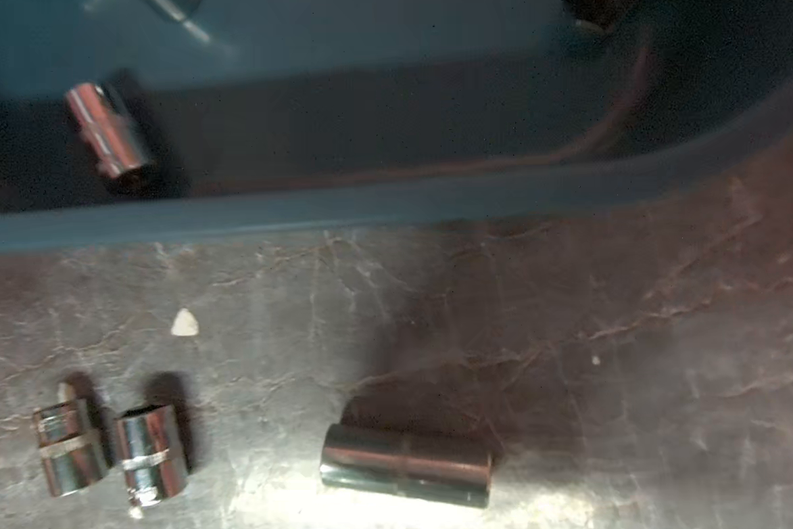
I need to know which of the shallow teal plastic storage box and the dark veined table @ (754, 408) is farther from the camera.
The dark veined table.

Check the length of the long chrome socket. Measure in cm.
Approx. 5.0 cm.

Where along the depth axis is the long chrome socket, counting from the camera (cm)?
Approx. 13.2 cm.

